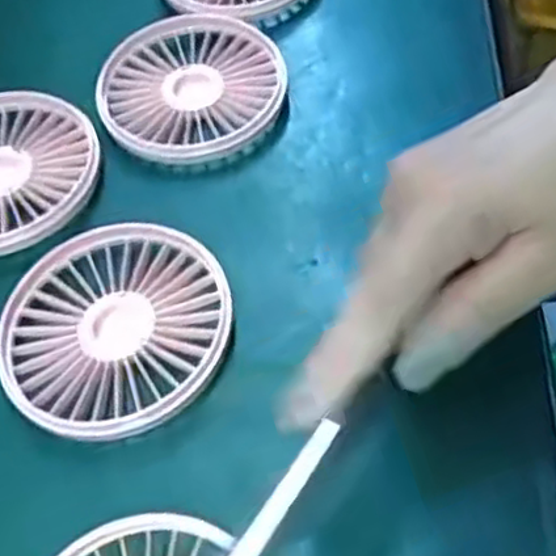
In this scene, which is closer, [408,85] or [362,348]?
[362,348]

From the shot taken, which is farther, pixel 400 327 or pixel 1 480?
pixel 1 480

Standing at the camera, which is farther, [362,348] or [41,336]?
[41,336]

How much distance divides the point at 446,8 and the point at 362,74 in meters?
0.062

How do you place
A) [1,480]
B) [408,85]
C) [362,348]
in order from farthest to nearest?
[408,85], [1,480], [362,348]

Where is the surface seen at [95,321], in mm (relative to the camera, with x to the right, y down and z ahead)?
(-71, 16, 342)

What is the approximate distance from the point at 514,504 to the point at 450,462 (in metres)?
0.025

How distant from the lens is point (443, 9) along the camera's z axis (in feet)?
1.381

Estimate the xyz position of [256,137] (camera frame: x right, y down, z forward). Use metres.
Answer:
(-0.010, -0.066, 0.386)

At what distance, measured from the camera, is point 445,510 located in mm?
297

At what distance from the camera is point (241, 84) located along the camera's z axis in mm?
399

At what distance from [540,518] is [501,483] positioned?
0.017 meters

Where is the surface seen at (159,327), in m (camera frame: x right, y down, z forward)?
(-0.045, 0.017, 0.335)

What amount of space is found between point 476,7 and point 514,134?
6.84 inches

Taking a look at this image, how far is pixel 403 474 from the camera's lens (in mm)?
300

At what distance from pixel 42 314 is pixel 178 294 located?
5.5cm

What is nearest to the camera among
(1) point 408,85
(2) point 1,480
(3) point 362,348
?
(3) point 362,348

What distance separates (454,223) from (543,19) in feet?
1.196

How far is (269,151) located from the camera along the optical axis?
0.392 m

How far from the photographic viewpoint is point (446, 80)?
1.300 feet

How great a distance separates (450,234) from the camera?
0.262 metres

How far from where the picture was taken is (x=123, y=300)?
344 mm

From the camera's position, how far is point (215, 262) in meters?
0.349
